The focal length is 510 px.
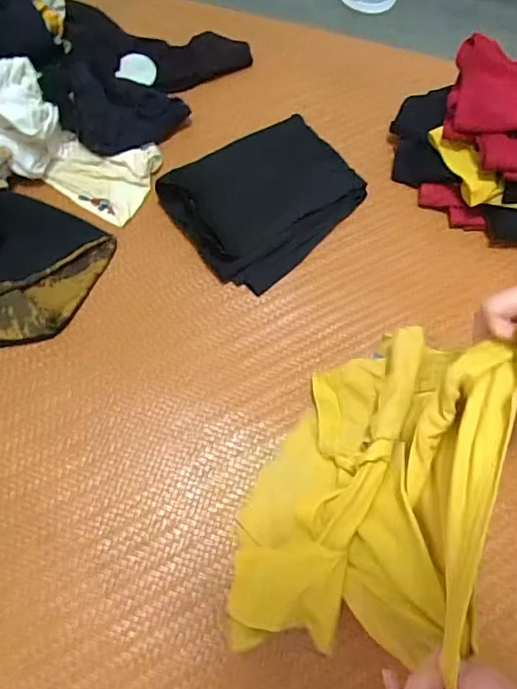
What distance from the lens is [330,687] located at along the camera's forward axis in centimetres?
48.1

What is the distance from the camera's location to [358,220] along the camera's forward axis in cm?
68.3

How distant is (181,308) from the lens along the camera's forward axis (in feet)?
2.075

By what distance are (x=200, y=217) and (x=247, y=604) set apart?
418 mm

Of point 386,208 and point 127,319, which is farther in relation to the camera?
point 386,208

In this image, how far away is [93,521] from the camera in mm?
534

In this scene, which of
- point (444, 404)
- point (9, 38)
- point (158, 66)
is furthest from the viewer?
point (158, 66)

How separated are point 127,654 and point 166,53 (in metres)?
0.764

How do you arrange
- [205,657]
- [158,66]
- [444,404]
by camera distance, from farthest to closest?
[158,66] → [205,657] → [444,404]

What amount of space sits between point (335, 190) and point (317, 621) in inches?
19.45

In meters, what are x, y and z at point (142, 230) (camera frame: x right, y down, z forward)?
(-0.153, -0.150, 0.663)

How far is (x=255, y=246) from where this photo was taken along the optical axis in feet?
2.066

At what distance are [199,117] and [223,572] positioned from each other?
1.920 feet

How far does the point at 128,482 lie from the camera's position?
55.2cm

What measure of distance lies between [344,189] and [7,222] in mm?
451

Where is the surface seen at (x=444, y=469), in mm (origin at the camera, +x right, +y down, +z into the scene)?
(151, 101, 418)

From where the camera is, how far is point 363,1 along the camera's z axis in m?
1.656

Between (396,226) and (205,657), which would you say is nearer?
(205,657)

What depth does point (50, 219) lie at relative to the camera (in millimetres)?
683

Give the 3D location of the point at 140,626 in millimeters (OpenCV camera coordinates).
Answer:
(-114, 273, 502)

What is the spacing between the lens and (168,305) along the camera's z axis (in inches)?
24.96

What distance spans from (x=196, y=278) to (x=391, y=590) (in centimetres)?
40.7

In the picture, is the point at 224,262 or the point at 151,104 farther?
the point at 151,104
